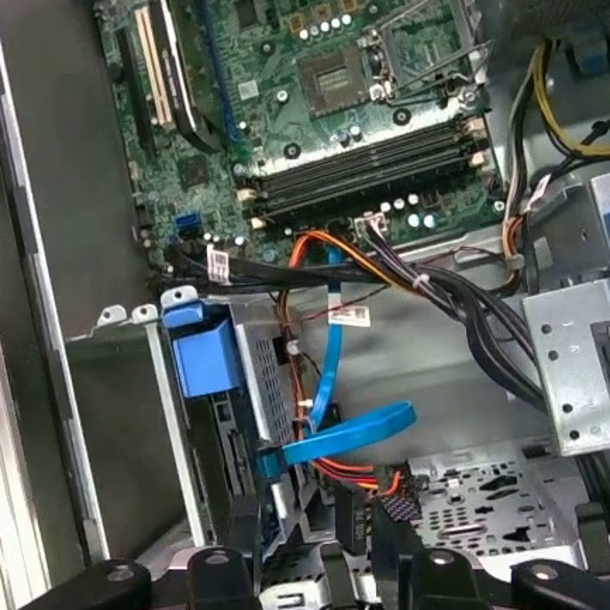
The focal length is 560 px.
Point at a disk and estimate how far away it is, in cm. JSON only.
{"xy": [221, 452], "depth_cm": 24.6}
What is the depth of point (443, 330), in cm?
37.4
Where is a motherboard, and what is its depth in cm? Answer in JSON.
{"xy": [316, 103], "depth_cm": 37.6}
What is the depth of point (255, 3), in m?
0.388
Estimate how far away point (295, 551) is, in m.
0.258
